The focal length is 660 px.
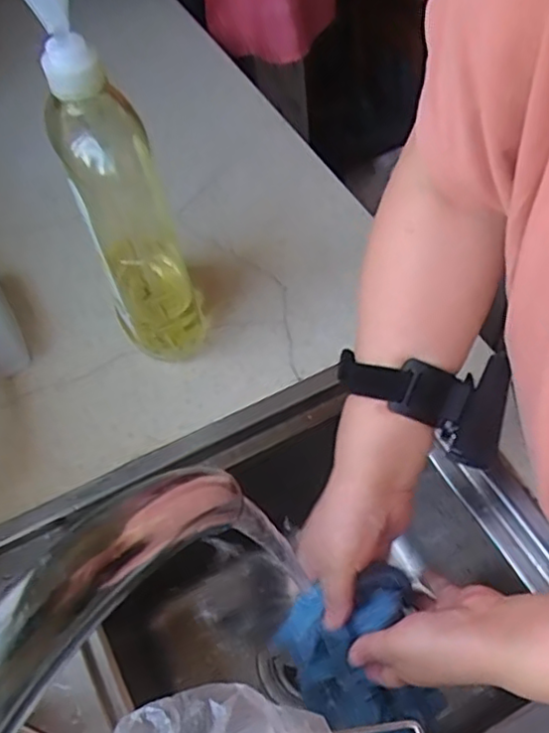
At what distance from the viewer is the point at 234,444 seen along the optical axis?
548 millimetres

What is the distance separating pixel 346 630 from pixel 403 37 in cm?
119.8

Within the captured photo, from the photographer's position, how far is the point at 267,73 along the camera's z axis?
1212mm

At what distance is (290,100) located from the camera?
1284mm

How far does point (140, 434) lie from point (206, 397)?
0.213 ft

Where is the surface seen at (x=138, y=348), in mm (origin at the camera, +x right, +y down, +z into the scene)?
(-123, -13, 614)

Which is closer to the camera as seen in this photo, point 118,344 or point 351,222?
point 118,344

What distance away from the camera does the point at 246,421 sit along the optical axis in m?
0.56

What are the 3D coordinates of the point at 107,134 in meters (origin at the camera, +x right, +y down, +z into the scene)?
(-0.113, -0.155, 0.485)

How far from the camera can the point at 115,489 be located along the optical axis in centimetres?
53.4

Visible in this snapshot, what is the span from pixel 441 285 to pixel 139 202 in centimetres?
23.7

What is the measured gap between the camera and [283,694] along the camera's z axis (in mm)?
569

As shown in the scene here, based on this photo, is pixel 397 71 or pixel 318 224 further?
pixel 397 71

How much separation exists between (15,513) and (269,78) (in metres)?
0.94

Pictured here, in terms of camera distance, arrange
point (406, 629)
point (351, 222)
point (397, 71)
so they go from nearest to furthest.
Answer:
point (406, 629)
point (351, 222)
point (397, 71)

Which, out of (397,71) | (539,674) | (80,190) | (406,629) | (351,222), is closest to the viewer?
(539,674)

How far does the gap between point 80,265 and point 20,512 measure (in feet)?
0.85

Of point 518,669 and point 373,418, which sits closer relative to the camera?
point 518,669

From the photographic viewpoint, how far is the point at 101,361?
616 millimetres

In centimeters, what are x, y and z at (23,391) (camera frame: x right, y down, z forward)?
(-22.7, 2.6, 60.7)

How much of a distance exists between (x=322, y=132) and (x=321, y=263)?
30.60 inches

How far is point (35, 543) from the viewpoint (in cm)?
50.8

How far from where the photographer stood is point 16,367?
614mm
